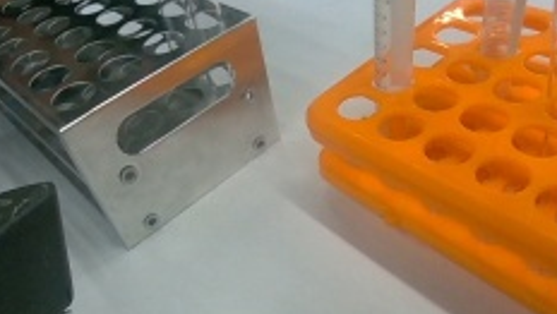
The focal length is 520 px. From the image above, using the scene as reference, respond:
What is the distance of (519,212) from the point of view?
164mm

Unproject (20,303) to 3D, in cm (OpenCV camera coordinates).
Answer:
(-3.7, 2.1, 7.3)

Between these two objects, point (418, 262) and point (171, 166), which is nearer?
point (418, 262)

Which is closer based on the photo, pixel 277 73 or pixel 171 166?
pixel 171 166

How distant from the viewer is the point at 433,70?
0.750ft

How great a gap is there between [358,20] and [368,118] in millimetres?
176

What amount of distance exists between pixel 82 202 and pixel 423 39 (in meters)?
0.191

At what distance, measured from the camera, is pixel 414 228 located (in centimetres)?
20.2

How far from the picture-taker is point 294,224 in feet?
0.791

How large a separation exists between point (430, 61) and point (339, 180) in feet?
0.237

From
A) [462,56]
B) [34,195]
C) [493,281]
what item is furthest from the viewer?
[462,56]

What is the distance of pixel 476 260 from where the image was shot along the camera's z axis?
0.599ft

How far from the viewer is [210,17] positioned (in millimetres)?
242

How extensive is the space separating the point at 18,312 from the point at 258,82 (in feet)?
0.649

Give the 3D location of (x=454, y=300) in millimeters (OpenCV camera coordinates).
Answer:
(69, 56, 197)

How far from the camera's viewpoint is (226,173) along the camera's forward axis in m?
0.269

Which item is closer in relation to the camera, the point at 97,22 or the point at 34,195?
the point at 34,195

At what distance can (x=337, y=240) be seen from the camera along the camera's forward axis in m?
0.229

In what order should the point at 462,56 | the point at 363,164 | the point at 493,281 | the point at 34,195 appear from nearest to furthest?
the point at 34,195 → the point at 493,281 → the point at 363,164 → the point at 462,56

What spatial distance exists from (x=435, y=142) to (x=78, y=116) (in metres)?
0.138

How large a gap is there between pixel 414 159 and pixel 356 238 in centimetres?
5.4

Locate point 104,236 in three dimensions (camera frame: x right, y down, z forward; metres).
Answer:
(-0.086, 0.039, 0.257)

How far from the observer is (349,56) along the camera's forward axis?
33.8cm
